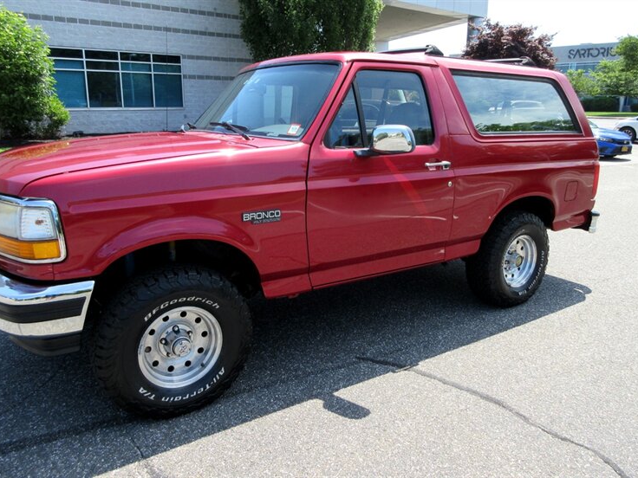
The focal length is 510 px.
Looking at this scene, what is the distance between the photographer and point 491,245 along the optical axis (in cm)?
425

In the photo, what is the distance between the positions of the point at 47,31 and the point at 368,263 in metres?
17.3

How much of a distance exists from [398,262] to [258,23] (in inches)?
679

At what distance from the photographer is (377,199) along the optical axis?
11.1ft

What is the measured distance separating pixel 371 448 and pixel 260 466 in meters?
0.58

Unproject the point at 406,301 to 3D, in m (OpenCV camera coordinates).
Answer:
(0.81, 0.58, 4.67)

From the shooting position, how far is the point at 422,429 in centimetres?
281

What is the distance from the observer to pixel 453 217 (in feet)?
12.8

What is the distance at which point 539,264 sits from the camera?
4.64 m

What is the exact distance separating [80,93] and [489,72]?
662 inches

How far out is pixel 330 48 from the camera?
19098 mm

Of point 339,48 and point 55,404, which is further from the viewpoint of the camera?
point 339,48

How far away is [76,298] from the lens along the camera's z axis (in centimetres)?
247

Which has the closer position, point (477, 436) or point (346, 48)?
point (477, 436)

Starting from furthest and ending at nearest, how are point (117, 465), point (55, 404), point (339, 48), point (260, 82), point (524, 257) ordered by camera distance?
1. point (339, 48)
2. point (524, 257)
3. point (260, 82)
4. point (55, 404)
5. point (117, 465)

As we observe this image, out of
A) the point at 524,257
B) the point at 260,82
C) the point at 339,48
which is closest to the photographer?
the point at 260,82

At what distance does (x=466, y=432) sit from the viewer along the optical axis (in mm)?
2798

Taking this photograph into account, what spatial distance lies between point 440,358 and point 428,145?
153cm

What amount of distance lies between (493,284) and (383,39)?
120 ft

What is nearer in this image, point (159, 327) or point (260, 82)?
point (159, 327)

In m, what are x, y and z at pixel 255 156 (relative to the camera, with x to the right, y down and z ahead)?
(-0.36, -0.47, 2.90)

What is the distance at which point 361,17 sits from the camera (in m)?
19.2

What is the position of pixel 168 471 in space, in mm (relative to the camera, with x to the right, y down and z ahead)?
(-724, 1121, 2447)
